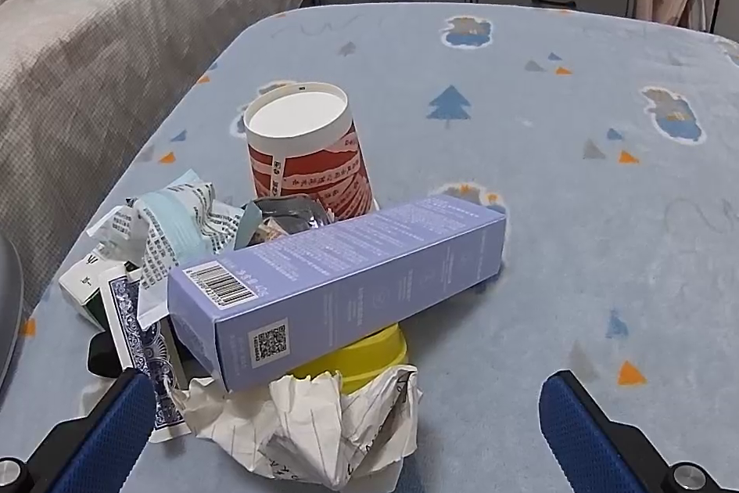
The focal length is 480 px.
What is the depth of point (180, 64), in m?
0.788
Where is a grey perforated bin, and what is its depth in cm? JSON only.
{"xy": [1, 306], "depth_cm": 23.7}
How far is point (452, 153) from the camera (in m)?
0.318
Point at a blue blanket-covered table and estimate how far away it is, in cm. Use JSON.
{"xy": [660, 263], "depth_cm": 23.3}
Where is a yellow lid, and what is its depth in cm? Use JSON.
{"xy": [355, 350], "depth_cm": 17.8}
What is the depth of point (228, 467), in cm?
18.9
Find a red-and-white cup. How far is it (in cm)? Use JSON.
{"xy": [303, 152], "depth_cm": 21.9}
